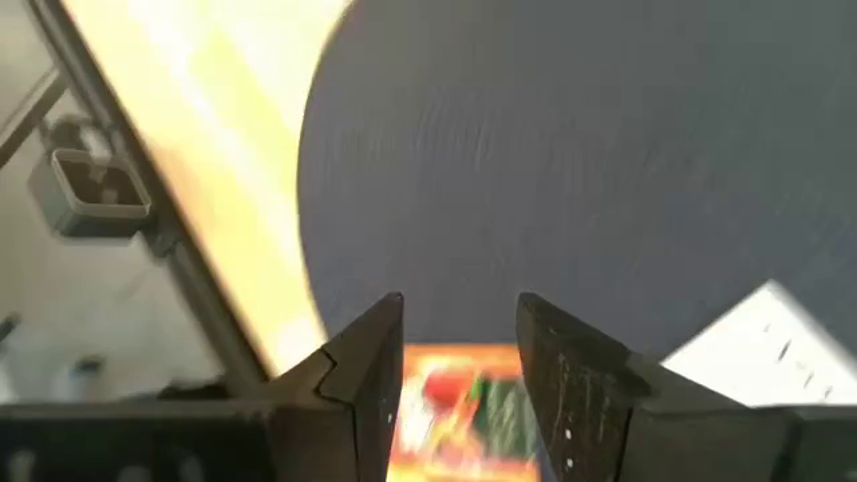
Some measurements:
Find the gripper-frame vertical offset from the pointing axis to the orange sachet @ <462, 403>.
9.5 cm down
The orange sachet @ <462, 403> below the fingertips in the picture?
Yes
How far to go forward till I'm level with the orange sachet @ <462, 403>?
About 7.6 cm
